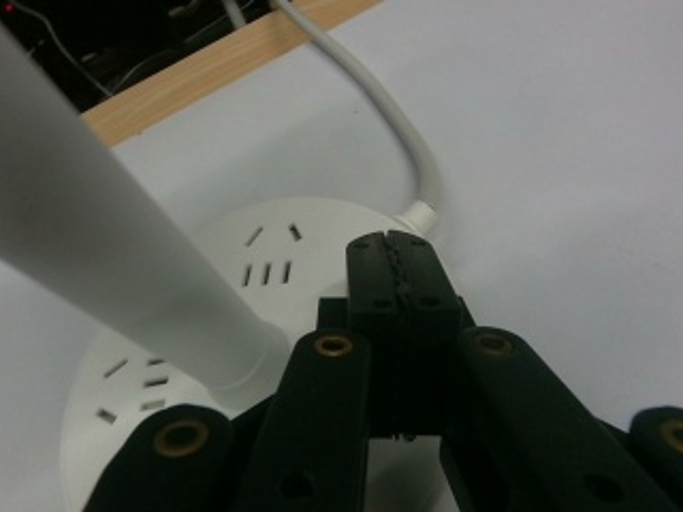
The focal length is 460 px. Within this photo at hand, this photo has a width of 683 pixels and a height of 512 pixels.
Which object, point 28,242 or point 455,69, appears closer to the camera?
point 28,242

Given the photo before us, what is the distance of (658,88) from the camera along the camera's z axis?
17.2 centimetres

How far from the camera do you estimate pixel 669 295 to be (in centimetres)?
13.1

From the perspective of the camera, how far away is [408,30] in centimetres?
23.7

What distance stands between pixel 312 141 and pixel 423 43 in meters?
0.077

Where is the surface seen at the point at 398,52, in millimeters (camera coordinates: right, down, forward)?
(28, -102, 230)

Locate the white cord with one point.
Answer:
[391, 118]

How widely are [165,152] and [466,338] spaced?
0.695ft

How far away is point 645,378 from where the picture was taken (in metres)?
0.122

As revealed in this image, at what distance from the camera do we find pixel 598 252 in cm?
14.4

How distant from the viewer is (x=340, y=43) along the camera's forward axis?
24.9cm

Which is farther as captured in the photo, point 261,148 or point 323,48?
point 323,48

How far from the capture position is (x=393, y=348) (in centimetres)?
7.9

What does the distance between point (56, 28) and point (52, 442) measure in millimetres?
1668

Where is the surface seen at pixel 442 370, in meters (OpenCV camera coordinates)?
(0.017, 0.020, 0.079)

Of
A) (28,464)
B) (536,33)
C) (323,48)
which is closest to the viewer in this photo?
(28,464)

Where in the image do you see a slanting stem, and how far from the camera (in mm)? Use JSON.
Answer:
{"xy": [50, 203], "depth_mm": 62}

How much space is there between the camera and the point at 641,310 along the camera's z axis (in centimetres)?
13.1

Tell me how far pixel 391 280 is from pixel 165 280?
1.62 inches
